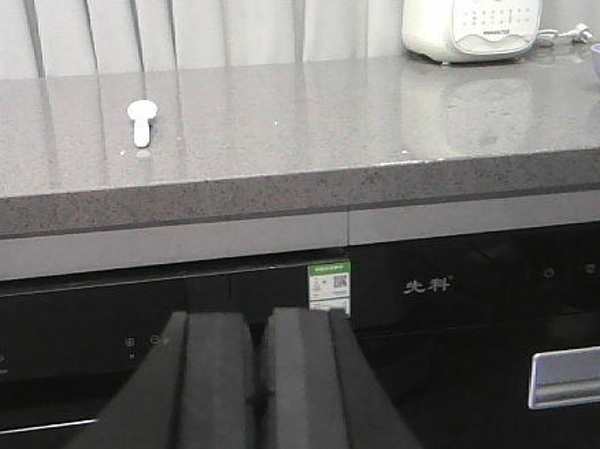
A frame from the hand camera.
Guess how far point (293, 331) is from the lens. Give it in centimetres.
10.6
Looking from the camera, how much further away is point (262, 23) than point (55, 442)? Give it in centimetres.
51.6
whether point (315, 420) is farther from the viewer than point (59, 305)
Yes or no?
No.
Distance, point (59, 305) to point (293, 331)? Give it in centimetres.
60.2
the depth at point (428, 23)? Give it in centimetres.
112.0
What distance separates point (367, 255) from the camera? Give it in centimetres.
71.2
